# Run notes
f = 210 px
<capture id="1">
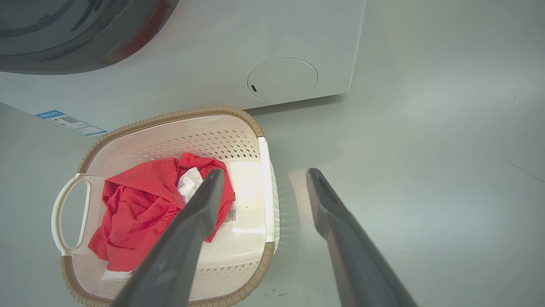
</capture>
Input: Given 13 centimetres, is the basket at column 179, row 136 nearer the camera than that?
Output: Nope
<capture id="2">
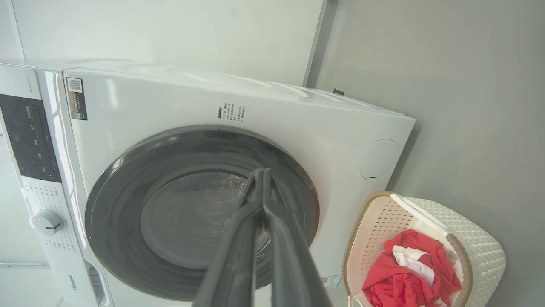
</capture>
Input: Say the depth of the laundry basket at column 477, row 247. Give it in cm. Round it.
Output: Approx. 31 centimetres
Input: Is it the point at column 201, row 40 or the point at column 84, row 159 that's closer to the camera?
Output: The point at column 84, row 159
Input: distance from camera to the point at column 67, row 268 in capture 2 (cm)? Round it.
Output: Approx. 50 centimetres
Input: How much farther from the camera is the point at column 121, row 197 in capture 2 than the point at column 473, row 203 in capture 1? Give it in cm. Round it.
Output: 11 centimetres
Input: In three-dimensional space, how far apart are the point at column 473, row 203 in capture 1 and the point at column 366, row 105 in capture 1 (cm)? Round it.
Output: Approx. 21 centimetres
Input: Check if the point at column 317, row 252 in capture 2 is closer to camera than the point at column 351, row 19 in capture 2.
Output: Yep
